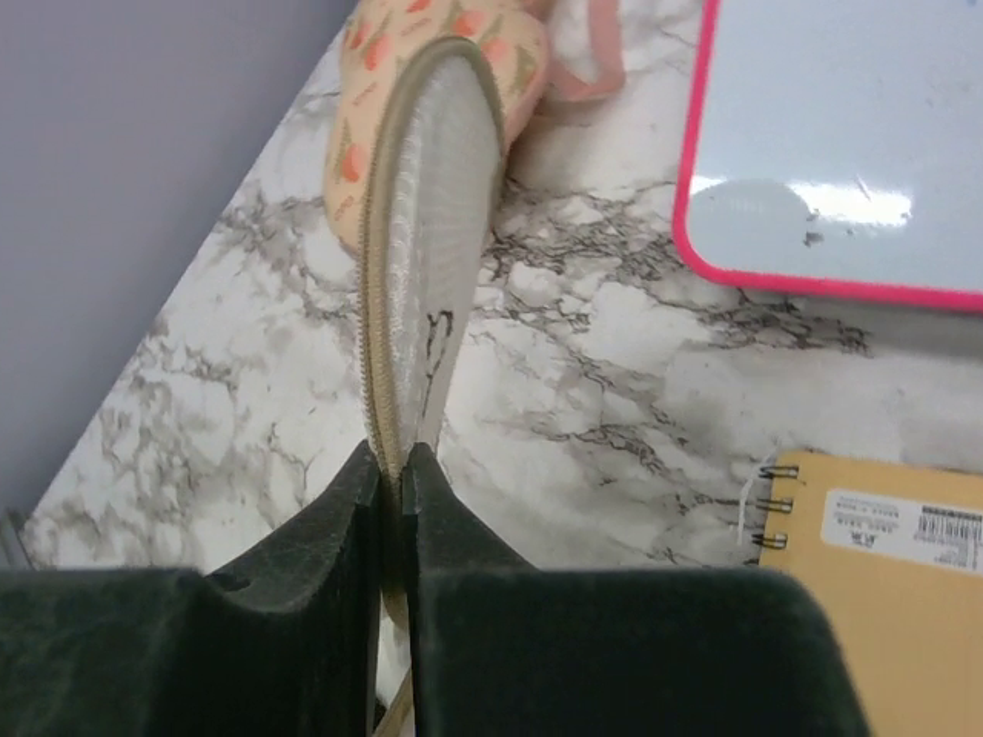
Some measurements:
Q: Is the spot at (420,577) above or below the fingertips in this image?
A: below
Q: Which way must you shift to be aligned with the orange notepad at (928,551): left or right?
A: right
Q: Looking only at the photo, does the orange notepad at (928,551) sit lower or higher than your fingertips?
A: lower
